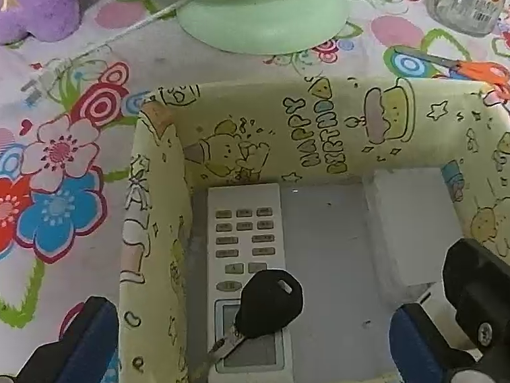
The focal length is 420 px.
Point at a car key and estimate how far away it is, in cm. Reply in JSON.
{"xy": [270, 303], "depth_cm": 20.5}
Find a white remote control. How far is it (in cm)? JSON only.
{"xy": [244, 215], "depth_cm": 24.2}
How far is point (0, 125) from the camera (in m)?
0.324
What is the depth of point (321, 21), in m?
0.368
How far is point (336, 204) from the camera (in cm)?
26.8
